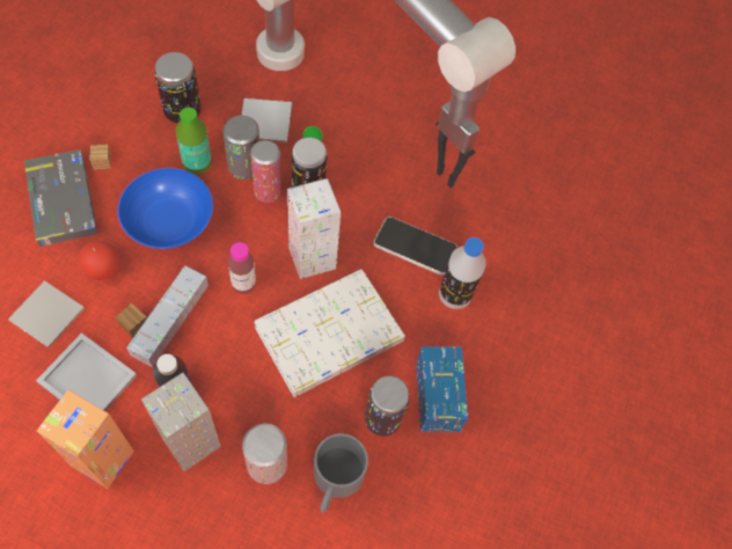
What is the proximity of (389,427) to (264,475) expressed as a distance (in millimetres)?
214

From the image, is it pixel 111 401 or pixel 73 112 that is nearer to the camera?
pixel 111 401

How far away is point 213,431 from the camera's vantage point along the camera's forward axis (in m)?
1.25

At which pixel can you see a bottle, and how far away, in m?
(462, 275), 1.370 m

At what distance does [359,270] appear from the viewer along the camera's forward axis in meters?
1.48

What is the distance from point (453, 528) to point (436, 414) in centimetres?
18.4

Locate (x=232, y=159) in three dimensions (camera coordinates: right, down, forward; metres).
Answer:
(-0.252, -0.217, 1.522)

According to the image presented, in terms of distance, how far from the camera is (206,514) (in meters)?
1.28

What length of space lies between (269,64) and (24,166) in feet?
1.75

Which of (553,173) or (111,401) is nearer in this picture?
(111,401)

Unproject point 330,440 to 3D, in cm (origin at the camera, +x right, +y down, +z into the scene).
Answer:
(-5.6, 26.4, 129.0)

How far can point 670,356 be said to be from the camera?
4.823 ft

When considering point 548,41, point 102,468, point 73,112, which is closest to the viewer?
point 102,468

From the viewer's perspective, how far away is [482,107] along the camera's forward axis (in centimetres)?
170.2

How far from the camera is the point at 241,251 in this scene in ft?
4.47

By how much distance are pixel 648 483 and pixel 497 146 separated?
704 mm

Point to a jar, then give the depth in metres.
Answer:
(386, 405), 1.247 metres

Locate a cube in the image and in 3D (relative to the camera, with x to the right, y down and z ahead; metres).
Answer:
[101, 156], at (-0.507, -0.225, 1.538)

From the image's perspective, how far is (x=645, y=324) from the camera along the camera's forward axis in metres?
1.50

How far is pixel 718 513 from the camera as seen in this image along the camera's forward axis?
4.415 ft
